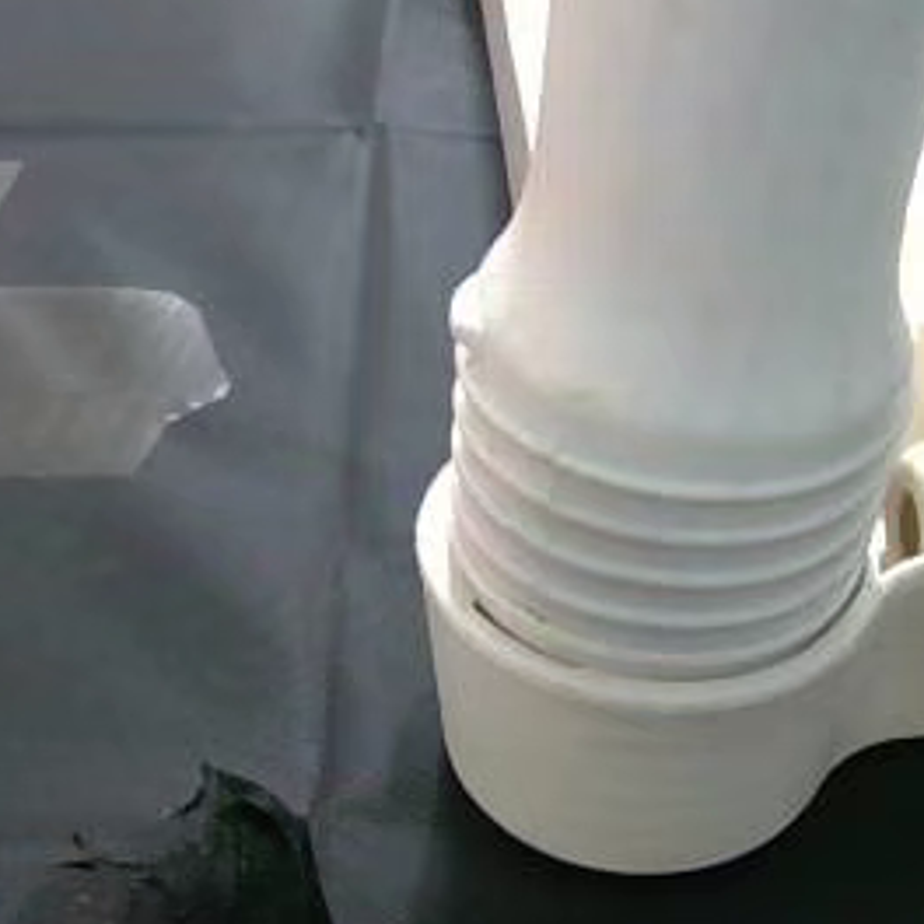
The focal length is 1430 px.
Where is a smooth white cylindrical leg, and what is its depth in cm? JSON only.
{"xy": [680, 337], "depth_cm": 13.7}
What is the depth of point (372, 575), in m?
0.239
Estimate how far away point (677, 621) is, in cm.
15.7
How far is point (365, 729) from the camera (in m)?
0.215
